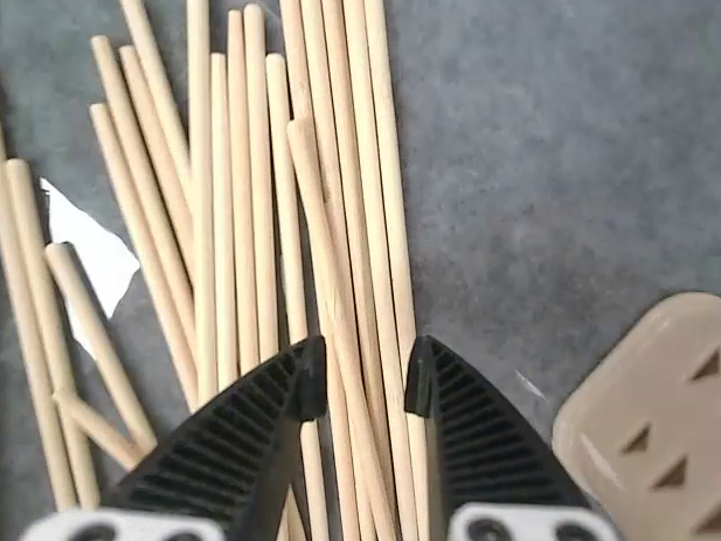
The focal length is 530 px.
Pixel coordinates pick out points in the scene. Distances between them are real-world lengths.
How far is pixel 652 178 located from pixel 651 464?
0.084 m

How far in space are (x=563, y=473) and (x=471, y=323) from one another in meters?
0.081

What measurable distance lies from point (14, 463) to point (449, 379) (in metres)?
0.151

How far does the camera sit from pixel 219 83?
158 millimetres

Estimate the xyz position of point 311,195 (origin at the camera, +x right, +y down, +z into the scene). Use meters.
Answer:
(-0.015, -0.022, 0.157)

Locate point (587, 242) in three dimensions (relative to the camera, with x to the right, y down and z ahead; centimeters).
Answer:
(7.0, -0.9, 16.3)

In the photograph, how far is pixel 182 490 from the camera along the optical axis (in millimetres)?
86

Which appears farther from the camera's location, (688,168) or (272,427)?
(688,168)

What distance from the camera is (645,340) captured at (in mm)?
157

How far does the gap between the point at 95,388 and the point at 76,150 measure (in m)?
0.075

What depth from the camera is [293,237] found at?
0.163m

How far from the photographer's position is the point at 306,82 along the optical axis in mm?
158

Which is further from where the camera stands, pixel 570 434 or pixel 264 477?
pixel 570 434

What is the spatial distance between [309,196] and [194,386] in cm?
7.1

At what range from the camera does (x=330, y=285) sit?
0.508 feet

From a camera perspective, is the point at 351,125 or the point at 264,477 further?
the point at 351,125

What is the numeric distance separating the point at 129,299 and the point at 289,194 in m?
0.060

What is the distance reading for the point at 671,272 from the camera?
16.3 centimetres

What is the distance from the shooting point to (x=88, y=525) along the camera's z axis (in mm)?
73

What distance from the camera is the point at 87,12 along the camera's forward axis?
0.156m

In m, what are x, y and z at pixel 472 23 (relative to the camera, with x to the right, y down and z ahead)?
(0.033, -0.073, 0.155)
